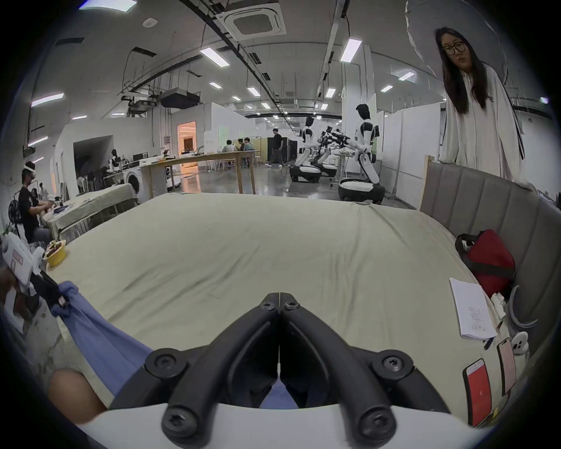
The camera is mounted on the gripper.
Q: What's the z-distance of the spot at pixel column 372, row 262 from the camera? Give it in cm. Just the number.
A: 42.1
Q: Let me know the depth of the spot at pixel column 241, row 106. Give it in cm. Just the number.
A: 659.5
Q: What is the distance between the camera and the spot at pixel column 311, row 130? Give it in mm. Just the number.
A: 3211
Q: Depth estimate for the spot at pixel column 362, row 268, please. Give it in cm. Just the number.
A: 39.9
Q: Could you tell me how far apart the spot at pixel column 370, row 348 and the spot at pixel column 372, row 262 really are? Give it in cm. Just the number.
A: 26.7
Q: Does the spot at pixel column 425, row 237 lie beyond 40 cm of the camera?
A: yes
